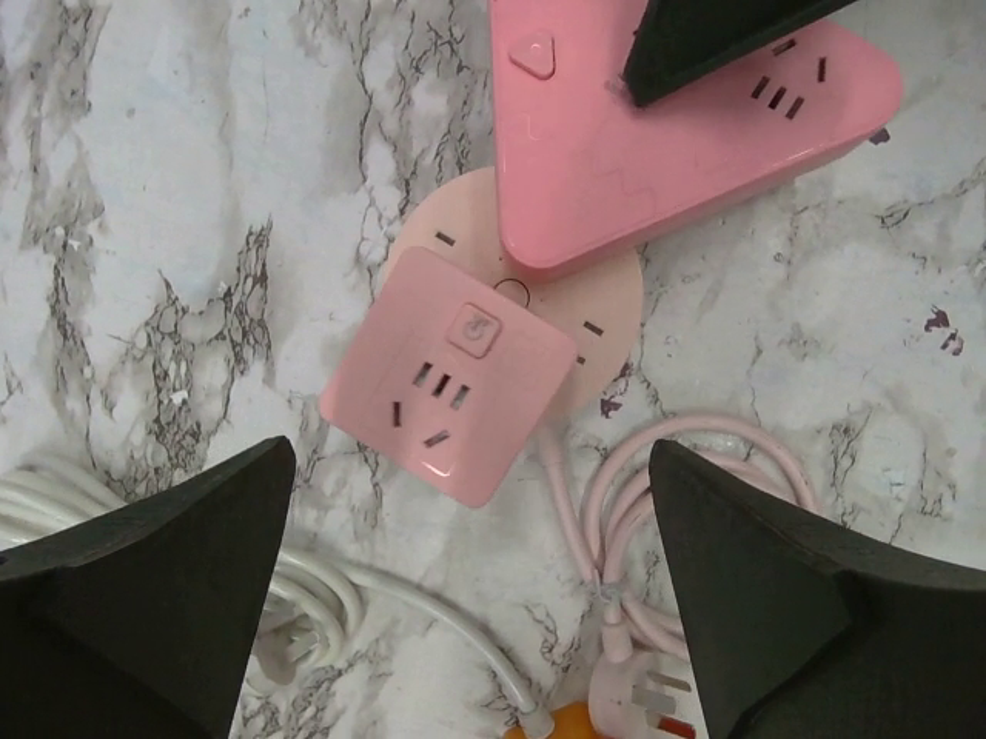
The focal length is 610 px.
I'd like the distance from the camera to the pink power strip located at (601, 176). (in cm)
19.4
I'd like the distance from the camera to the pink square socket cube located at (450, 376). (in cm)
17.6
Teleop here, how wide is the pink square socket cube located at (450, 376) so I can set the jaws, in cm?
5.8
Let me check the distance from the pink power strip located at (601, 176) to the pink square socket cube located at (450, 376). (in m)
0.082
